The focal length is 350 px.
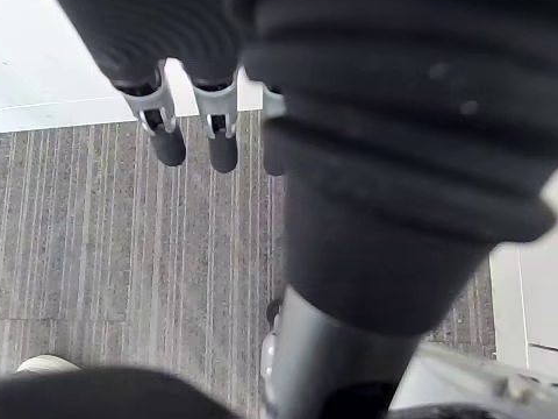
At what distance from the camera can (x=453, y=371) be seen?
13.4 centimetres

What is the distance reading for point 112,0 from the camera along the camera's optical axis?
0.237 feet

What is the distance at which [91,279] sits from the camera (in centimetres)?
60.6

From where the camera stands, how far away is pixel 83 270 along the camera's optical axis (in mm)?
610

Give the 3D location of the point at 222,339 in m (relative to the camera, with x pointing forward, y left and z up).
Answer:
(0.563, 0.089, -0.207)

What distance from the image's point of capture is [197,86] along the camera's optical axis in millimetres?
128

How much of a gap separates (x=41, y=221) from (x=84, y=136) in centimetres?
17.3

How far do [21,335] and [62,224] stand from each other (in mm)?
202

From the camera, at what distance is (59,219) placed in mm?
631

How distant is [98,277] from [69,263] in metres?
0.062

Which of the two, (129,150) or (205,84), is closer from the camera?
(205,84)

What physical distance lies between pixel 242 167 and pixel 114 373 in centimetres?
54.6

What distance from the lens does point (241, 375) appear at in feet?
1.811

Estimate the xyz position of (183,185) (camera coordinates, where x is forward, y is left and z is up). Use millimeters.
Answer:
(615, 167, 43)

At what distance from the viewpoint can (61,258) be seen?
61.8cm

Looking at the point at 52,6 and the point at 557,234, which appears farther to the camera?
the point at 52,6

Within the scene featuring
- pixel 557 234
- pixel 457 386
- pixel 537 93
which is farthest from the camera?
pixel 557 234

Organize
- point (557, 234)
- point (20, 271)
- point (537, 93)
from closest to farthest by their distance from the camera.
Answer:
1. point (537, 93)
2. point (557, 234)
3. point (20, 271)

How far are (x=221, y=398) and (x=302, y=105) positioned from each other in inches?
23.15

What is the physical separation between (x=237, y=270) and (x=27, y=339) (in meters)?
0.389

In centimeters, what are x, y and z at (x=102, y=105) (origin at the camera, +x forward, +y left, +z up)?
(62.9, 31.6, 18.8)

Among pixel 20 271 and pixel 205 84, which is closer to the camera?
pixel 205 84

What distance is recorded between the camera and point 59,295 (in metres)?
0.608
